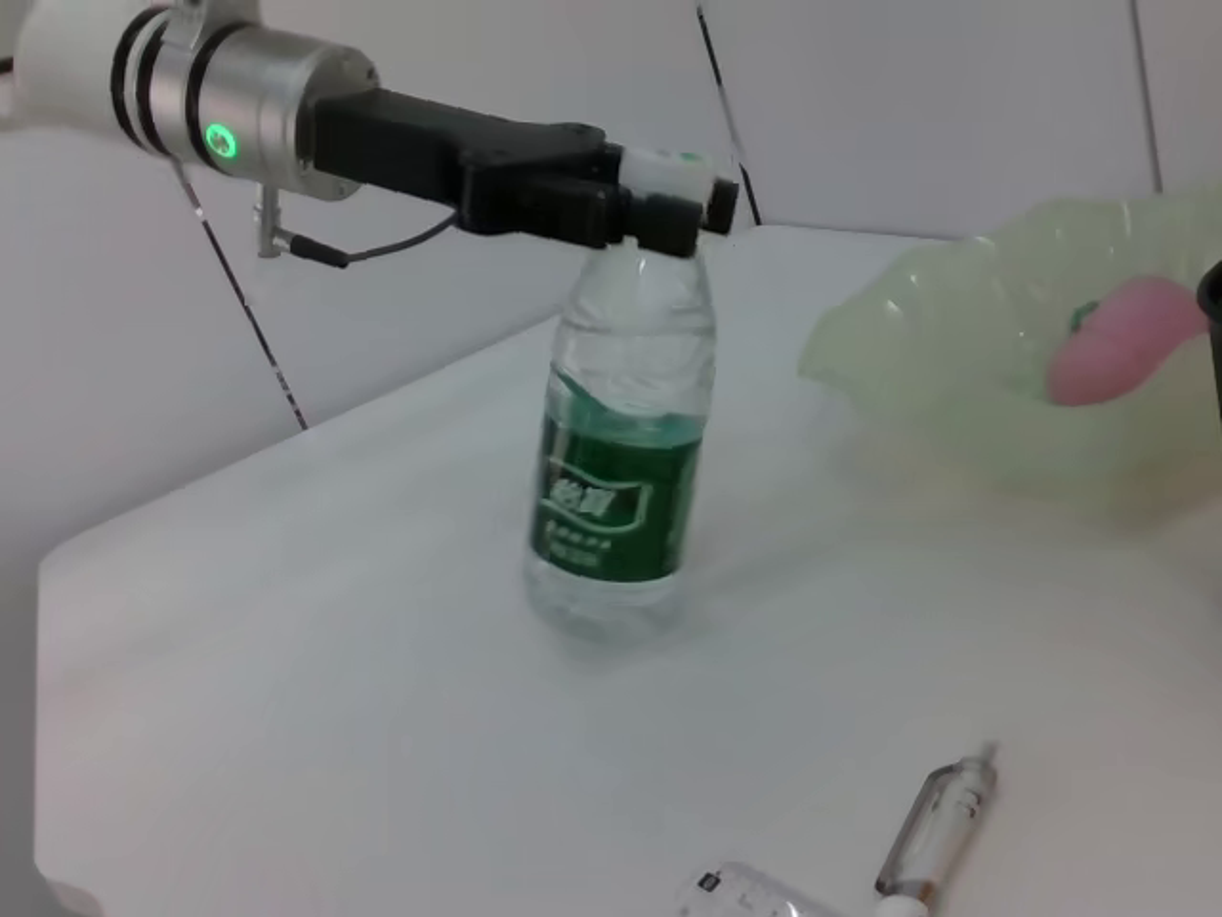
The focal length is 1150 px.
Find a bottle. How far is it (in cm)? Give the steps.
Location: (631, 386)
Edges: (544, 429), (697, 453)
Apparent size = √((697 − 544)² + (453 − 429)²) = 155 px
True size ≈ 5.5 cm
Depth = focal length × true size / apparent size = 1150 × 5.5 / 155 = 40.8 cm
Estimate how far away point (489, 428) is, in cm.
72.6
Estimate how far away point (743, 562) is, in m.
0.48
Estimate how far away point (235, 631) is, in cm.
57.6
